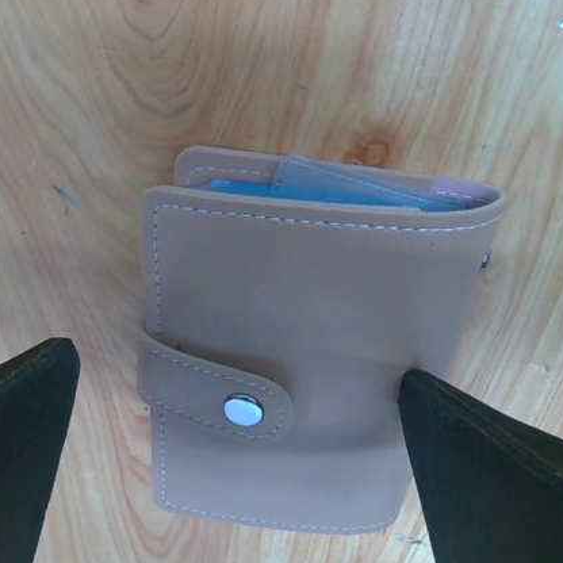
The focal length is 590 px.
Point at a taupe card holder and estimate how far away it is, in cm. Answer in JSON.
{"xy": [298, 295], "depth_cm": 13.0}
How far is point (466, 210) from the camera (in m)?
0.122
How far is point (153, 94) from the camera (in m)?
0.130
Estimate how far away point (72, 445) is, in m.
0.199
